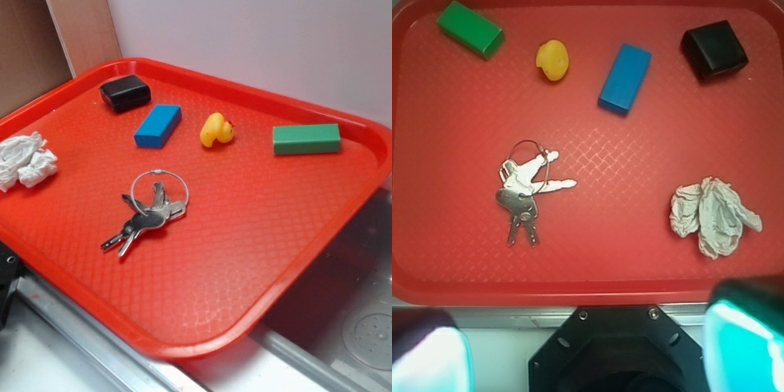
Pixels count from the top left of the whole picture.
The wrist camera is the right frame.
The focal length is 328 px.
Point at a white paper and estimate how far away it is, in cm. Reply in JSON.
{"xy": [716, 216], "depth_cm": 27.8}
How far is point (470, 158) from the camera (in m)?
0.299
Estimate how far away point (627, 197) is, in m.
0.300
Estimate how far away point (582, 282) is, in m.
0.292
